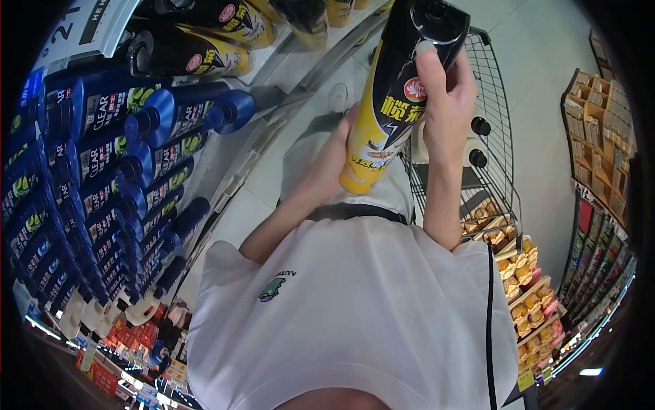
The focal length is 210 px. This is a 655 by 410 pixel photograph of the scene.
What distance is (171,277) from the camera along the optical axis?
687 mm

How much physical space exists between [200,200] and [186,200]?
0.077 metres

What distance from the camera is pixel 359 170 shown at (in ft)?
0.941

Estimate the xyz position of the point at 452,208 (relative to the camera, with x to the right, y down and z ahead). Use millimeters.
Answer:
(168, 1, 236)

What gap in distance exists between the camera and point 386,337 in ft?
0.536

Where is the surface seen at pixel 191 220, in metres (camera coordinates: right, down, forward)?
(-0.389, 0.041, 0.532)

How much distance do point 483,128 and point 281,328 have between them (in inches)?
28.62

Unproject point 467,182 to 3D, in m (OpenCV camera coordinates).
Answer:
(0.680, -0.115, 0.812)

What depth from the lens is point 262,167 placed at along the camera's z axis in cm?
137.3

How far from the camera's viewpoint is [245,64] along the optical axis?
317mm

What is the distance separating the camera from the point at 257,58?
13.33 inches

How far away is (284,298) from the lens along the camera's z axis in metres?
0.210

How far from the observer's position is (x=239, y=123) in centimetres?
30.4

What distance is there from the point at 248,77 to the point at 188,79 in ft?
0.511

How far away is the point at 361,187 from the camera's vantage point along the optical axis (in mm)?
313
